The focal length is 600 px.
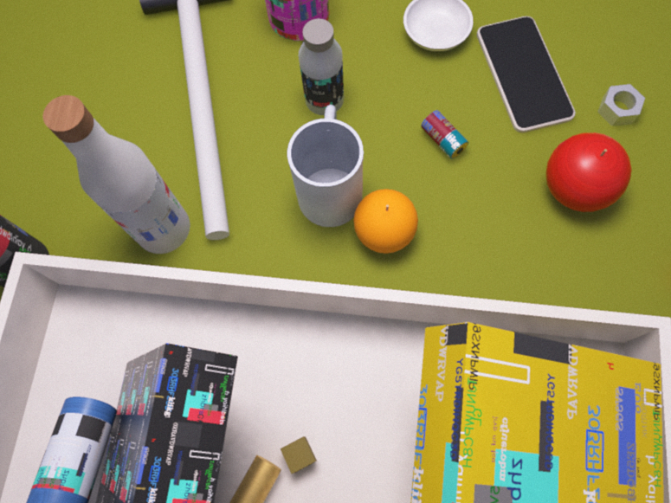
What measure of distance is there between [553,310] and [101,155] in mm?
402

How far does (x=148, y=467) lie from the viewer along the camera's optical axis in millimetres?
396

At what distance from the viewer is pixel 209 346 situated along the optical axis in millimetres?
603

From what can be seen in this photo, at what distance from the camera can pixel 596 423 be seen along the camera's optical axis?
0.444m

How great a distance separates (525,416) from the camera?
1.368 ft

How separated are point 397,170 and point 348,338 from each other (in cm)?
19.4

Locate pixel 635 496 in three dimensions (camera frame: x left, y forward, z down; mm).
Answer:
(-224, 447, 182)

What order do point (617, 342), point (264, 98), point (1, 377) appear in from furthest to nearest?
point (264, 98) > point (617, 342) > point (1, 377)

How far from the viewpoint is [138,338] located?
0.609m

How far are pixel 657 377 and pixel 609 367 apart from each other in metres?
0.053

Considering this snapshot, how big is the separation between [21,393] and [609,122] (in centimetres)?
67.8

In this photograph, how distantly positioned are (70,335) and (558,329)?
484 mm

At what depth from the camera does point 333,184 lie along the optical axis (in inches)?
21.48

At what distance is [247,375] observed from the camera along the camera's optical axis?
59.3 centimetres

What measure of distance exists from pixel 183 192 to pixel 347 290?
23.9cm

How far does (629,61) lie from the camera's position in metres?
0.696

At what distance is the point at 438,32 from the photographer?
71.3 centimetres

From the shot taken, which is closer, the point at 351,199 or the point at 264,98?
the point at 351,199

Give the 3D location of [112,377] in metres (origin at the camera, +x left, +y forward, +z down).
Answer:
(0.223, 0.597, 0.126)

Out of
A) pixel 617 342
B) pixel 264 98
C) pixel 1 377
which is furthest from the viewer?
pixel 264 98

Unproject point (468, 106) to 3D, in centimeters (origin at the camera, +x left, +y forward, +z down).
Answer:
(-15.2, 68.4, -16.5)

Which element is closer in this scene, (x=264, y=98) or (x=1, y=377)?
(x=1, y=377)
